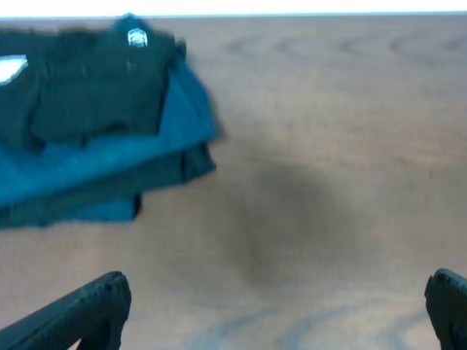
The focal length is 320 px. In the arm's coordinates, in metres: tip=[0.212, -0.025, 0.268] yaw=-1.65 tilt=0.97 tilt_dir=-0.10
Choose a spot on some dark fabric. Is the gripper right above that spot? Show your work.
Dark fabric: at (86, 92)
Where the gripper would land: (269, 334)
Error right in the image ≈ -0.199 m
Error up in the image ≈ 0.217 m
Image right, in the arm's axes = (cos(yaw), sin(yaw)) = (cos(-1.65), sin(-1.65)) = (-0.079, -0.997)
Image up, in the arm's axes = (-sin(yaw), cos(yaw)) = (0.997, -0.079)
Move = error right * image right + error up * image up = -0.199 * (-0.079, -0.997) + 0.217 * (0.997, -0.079) = (0.232, 0.181) m
Goal = tip + move = (0.212, -0.025) + (0.232, 0.181) = (0.444, 0.156) m
Length of the move = sqrt(0.232^2 + 0.181^2) = 0.294 m
Lined up (within 0.02 m)? 0.294 >= 0.02, so no
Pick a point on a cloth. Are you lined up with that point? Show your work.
Cloth: at (34, 183)
Where the gripper would land: (269, 334)
Error right in the image ≈ -0.247 m
Error up in the image ≈ 0.133 m
Image right, in the arm's axes = (cos(yaw), sin(yaw)) = (cos(-1.65), sin(-1.65)) = (-0.079, -0.997)
Image up, in the arm's axes = (-sin(yaw), cos(yaw)) = (0.997, -0.079)
Move = error right * image right + error up * image up = -0.247 * (-0.079, -0.997) + 0.133 * (0.997, -0.079) = (0.152, 0.236) m
Goal = tip + move = (0.212, -0.025) + (0.152, 0.236) = (0.364, 0.211) m
Length of the move = sqrt(0.152^2 + 0.236^2) = 0.281 m
Lined up (within 0.02 m)? 0.281 >= 0.02, so no
